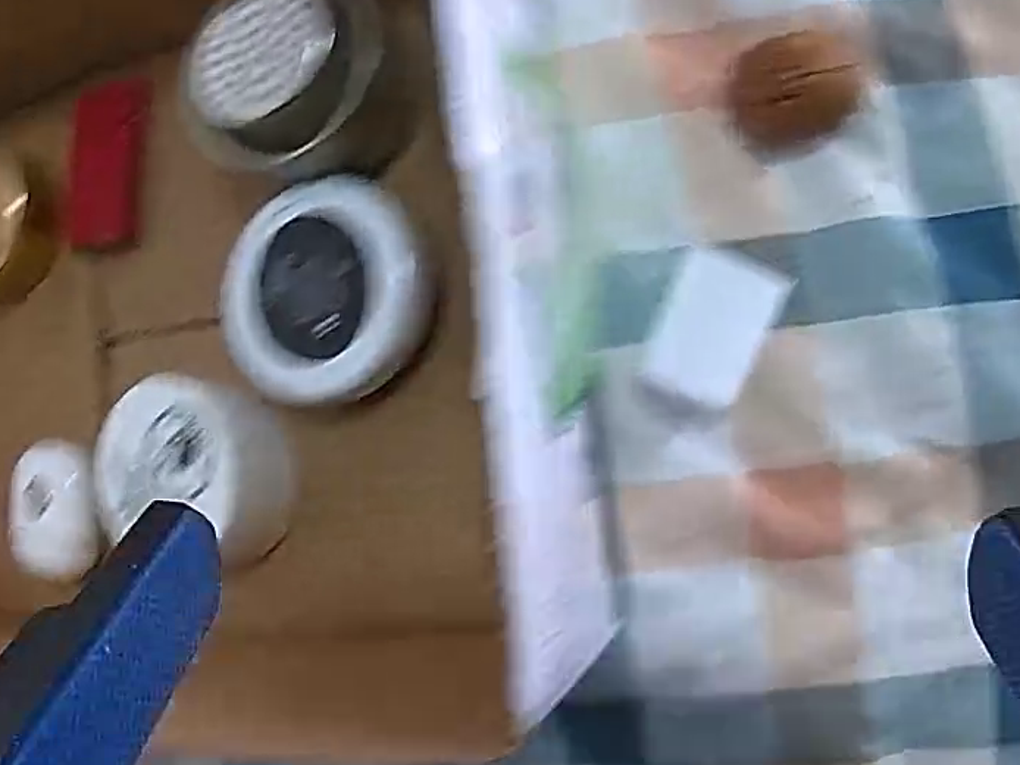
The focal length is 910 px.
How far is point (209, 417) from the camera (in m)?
0.274
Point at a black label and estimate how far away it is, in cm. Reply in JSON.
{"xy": [316, 283], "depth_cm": 28.2}
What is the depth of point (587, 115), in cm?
30.2
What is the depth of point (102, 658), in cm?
7.5
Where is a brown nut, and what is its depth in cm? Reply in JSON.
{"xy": [798, 84], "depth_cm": 26.4}
